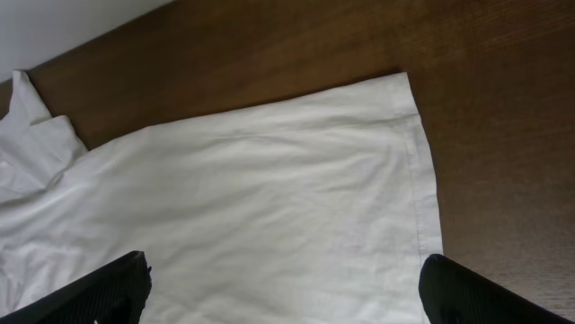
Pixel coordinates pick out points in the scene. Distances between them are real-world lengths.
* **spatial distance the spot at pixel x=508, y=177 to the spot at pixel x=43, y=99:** 0.549 m
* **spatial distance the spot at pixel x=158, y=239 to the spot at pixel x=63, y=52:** 0.275 m
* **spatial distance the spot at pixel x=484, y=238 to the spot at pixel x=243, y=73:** 0.271 m
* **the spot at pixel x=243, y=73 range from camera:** 0.303 m
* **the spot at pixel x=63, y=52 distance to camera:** 0.378 m
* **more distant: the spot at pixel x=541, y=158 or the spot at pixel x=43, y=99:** The spot at pixel x=43, y=99
